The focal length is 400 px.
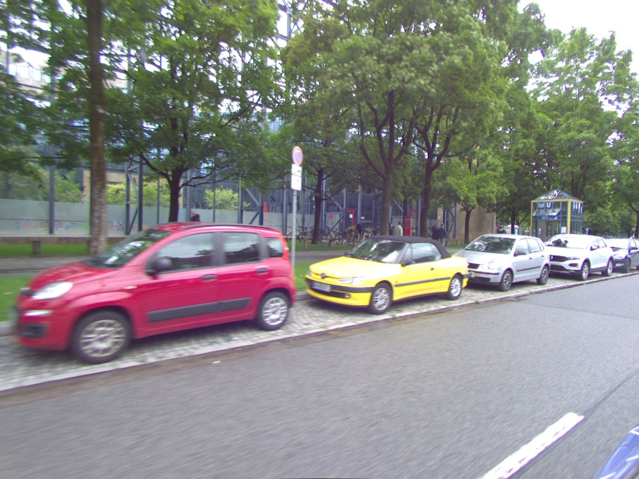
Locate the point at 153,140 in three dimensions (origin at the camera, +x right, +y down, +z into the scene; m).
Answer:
(-5.70, -3.30, 13.73)

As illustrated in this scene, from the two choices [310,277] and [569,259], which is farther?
[569,259]

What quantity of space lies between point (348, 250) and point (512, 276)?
4832 millimetres

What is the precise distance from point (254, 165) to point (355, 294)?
12614mm

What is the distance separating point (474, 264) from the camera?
406 inches

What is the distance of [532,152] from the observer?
108 feet

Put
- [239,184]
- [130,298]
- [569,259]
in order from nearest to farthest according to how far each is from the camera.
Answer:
[130,298], [569,259], [239,184]

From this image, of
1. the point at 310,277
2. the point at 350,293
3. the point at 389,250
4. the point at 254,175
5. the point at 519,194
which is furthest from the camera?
the point at 519,194

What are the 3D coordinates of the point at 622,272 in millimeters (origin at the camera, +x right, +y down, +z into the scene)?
(12226, 1293, 15860)

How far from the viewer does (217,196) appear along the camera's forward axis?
1365 inches

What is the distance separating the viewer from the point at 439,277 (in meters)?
8.37

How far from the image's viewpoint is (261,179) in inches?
812

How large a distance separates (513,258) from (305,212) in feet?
76.8

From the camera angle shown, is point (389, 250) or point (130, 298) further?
point (389, 250)

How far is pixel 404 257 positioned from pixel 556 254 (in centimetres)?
896

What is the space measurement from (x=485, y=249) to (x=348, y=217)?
1093 inches

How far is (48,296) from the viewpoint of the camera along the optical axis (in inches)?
171

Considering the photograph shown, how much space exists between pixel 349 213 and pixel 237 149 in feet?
73.1

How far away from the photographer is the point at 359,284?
6971 millimetres

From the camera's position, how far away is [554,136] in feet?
103

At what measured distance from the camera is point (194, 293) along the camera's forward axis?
16.5 feet

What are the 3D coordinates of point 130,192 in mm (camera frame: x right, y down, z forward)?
(-12045, -2871, 25447)

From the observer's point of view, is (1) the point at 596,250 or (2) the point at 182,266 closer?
(2) the point at 182,266
